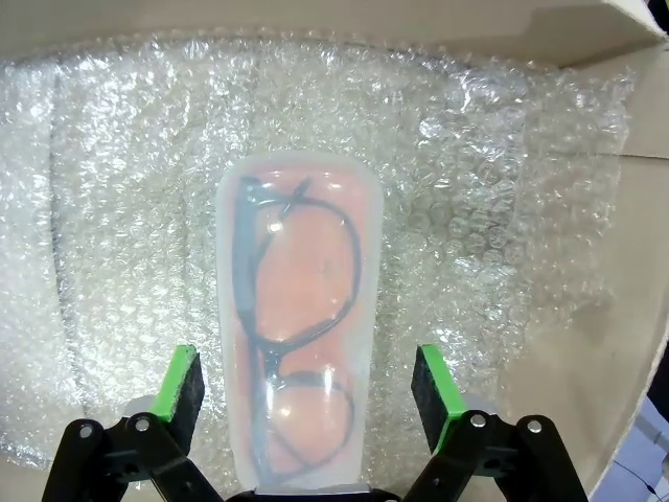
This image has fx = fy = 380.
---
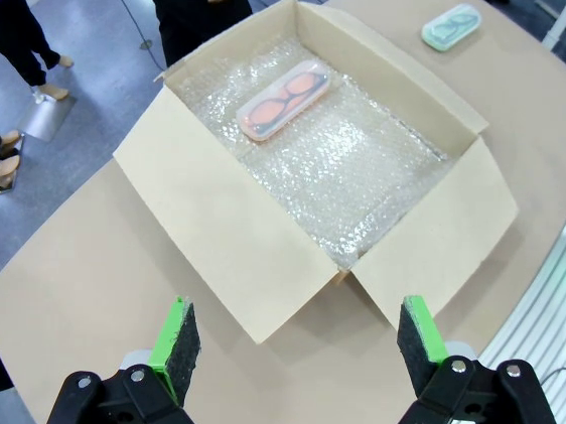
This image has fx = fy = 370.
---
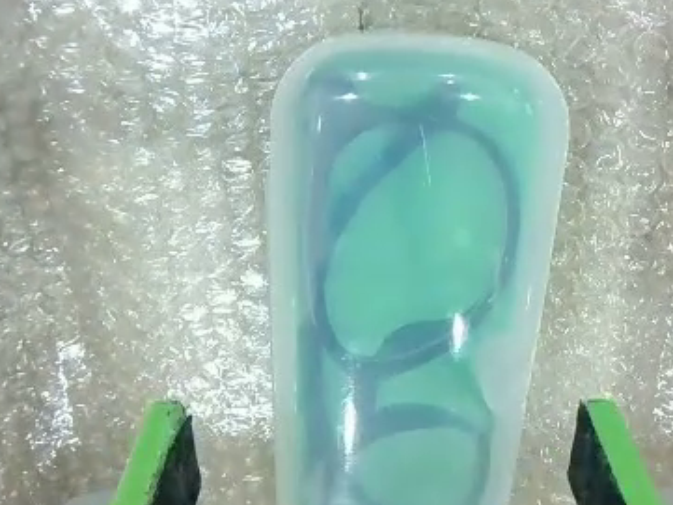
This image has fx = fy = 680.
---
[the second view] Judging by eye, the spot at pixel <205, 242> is 432 mm from the camera.
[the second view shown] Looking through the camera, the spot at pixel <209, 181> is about 436 mm away.
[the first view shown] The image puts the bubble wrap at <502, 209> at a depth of 149 mm.
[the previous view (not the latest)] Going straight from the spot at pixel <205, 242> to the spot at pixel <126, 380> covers 344 mm.
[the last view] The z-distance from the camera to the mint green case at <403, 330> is 153 mm.
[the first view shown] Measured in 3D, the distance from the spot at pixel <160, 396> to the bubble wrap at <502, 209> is 147 mm.
